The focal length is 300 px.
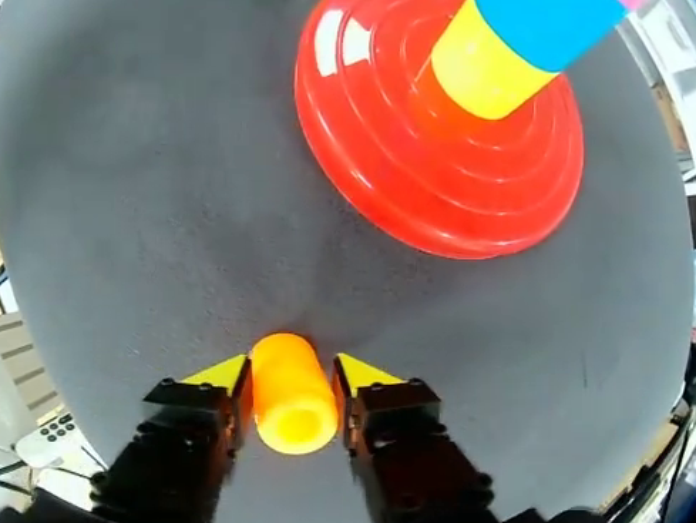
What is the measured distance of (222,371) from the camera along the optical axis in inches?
3.43

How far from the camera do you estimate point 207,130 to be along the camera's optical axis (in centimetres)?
12.5

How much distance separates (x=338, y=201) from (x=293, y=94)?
5.7 cm

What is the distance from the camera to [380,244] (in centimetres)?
13.6

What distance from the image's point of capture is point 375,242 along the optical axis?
0.136 meters

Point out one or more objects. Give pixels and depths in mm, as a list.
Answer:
- orange cylinder [293, 396]: 81 mm

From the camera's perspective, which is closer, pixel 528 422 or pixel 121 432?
pixel 121 432

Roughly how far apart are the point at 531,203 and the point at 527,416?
0.135 meters

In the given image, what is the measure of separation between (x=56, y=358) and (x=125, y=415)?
66mm

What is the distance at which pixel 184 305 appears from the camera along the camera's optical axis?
0.421ft

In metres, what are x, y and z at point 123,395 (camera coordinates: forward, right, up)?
(0.127, -0.127, -0.082)

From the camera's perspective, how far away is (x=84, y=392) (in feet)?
0.406

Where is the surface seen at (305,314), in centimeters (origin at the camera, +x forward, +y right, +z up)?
(13.4, -1.9, -2.4)

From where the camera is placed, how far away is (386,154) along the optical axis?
4.39 inches

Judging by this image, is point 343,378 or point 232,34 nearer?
point 343,378

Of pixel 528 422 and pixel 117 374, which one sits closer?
pixel 117 374

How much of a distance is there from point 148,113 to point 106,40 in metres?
0.089

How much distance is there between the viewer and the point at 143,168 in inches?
4.79
